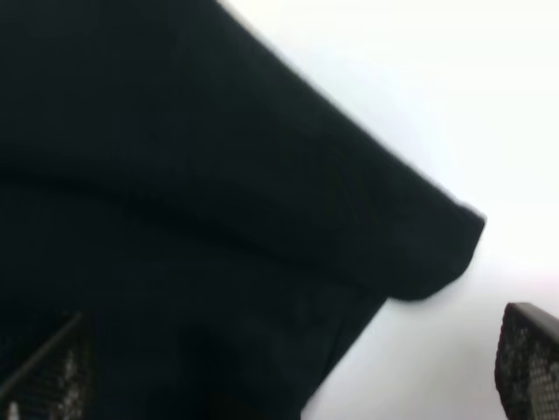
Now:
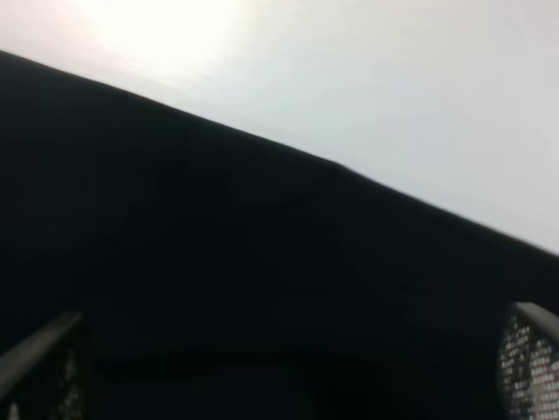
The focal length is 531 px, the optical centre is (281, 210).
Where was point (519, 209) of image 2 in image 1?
[392, 98]
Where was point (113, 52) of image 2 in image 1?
out of view
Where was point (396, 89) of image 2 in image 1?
out of view
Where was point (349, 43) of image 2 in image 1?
out of view
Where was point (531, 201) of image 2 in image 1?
[406, 93]
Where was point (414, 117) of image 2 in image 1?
out of view
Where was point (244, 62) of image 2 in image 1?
out of view
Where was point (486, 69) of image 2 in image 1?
out of view
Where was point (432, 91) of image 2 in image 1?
out of view
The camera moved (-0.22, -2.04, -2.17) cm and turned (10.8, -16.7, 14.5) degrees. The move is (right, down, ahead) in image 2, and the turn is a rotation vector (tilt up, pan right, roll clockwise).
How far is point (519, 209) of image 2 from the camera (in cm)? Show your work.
Match in image 1: (392, 98)
Lens distortion: small
With the camera's turn undone = (392, 98) rotated by (-10.8, 16.7, -14.5) degrees = (539, 147)
Parallax in y = 147 - 209 = -62 px
Pixels from centre = 147 - 210 = -63 px
Depth = (focal length * move down - pixels from centre * move ahead) / parallax = (531 * (-2.04) - (-63) * (-2.17)) / (-62) = (-1083.24 - 136.71) / (-62) = -1219.95 / (-62) = 19.7 cm
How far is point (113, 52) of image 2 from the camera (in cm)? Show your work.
Match in image 1: out of view, so can't triangulate
Depth ~ 21.5 cm
